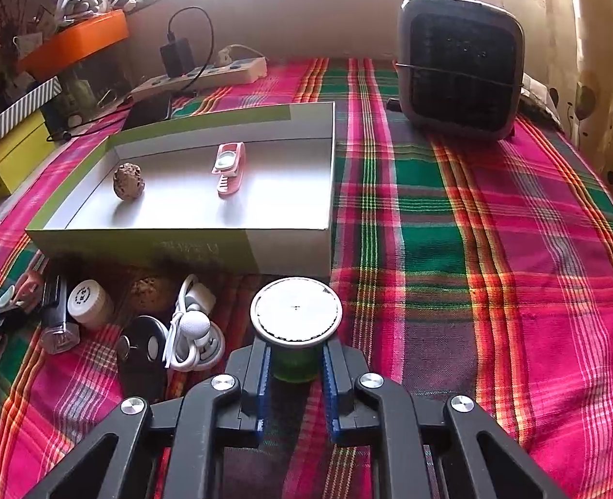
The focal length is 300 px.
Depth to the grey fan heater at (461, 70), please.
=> 19.4cm.
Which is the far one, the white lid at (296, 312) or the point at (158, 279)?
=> The point at (158, 279).
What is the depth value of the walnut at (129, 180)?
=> 20.8cm.
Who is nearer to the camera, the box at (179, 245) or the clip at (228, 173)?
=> The box.
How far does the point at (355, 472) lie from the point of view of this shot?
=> 9.1cm.
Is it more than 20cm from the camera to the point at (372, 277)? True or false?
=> False.
